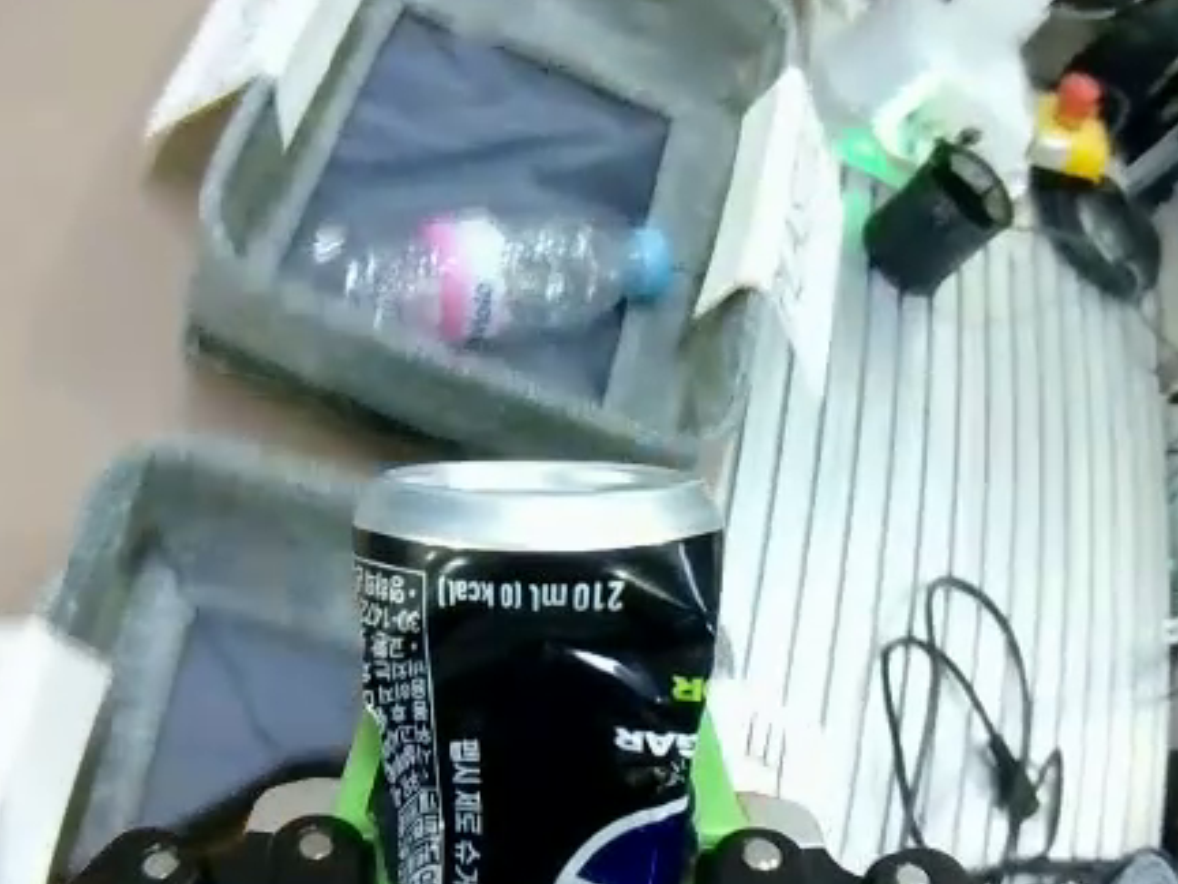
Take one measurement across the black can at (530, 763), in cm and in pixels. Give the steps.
Physical span ≈ 4.0 cm
Opposite edges: (383, 763), (691, 763)
Span in the image = 691 − 383 = 308 px
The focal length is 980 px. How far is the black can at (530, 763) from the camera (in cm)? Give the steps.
Depth = focal length × physical span / span in the image = 980 × 4.0 / 308 = 12.7 cm
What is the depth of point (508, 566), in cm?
11.7
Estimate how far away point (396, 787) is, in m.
0.128
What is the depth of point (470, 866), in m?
0.126
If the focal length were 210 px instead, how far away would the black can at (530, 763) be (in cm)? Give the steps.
Depth = focal length × physical span / span in the image = 210 × 4.0 / 308 = 2.7 cm
